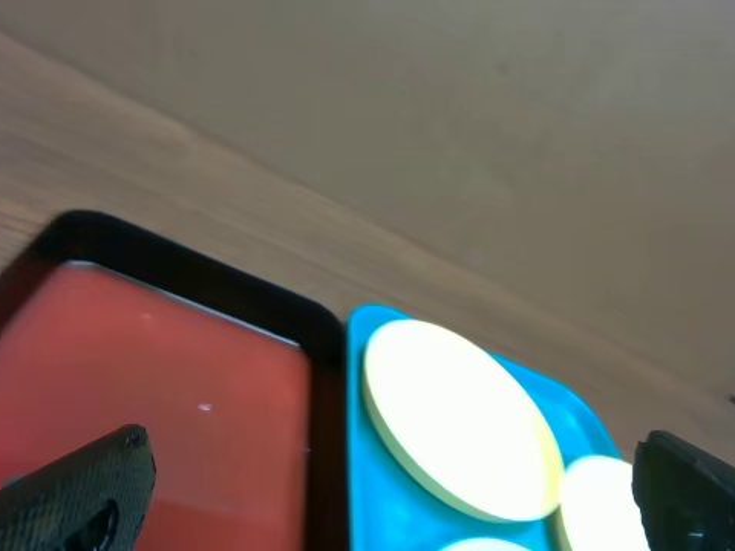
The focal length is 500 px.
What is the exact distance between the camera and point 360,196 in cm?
61.7

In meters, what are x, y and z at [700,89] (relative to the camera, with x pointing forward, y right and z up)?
(0.571, 0.400, 0.224)

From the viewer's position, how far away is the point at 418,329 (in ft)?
1.445

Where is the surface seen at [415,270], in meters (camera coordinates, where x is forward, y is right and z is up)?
(0.592, 0.058, 0.007)

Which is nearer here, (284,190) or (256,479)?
(256,479)

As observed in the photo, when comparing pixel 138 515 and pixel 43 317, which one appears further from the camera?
pixel 43 317

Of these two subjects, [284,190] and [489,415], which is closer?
[489,415]

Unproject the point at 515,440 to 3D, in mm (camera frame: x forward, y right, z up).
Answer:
(408, 124, -137)

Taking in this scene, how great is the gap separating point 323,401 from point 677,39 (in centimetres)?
55.7

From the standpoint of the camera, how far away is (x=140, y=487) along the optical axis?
3.66 inches

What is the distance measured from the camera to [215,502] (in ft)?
0.820

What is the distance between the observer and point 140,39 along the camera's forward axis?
505 mm

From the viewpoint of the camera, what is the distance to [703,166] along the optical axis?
2.053ft

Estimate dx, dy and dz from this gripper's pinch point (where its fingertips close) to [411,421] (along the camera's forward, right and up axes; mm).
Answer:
(267, 28, -73)

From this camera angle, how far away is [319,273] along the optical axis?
0.472 meters

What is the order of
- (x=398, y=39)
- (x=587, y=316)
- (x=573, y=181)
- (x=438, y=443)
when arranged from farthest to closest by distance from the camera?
1. (x=587, y=316)
2. (x=573, y=181)
3. (x=398, y=39)
4. (x=438, y=443)

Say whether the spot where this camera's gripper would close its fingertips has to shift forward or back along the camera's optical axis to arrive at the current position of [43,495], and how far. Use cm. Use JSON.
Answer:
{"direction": "back", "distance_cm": 2.6}

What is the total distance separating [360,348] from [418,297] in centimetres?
16.3

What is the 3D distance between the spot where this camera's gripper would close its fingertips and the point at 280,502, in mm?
201

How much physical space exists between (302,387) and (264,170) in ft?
1.021

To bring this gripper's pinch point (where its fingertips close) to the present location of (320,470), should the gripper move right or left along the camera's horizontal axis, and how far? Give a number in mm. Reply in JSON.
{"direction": "left", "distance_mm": 31}

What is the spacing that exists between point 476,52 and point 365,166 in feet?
0.577

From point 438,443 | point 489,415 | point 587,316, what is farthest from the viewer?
point 587,316

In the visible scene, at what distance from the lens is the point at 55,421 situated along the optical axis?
0.240 m

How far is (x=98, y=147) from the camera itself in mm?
435

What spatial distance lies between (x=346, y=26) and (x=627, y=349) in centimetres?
65.1

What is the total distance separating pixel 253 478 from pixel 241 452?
0.016m
